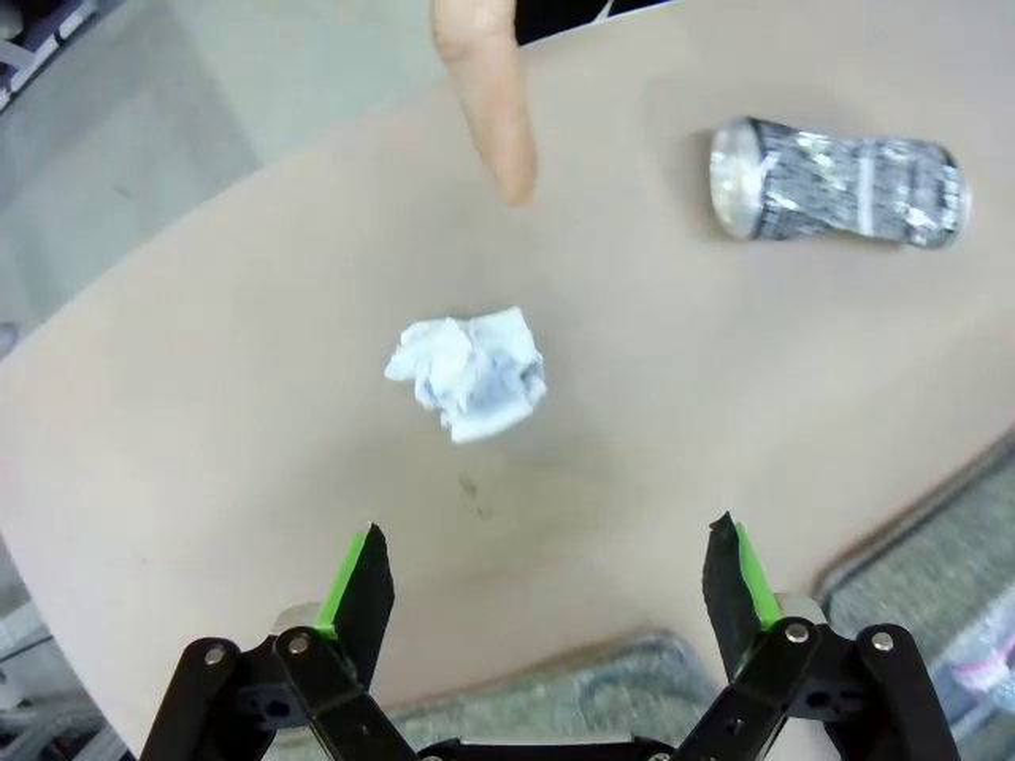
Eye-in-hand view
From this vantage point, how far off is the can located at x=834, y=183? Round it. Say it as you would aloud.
Nineteen centimetres
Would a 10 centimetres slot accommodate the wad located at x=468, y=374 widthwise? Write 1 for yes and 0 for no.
1
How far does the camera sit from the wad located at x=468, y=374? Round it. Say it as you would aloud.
Twenty-two centimetres
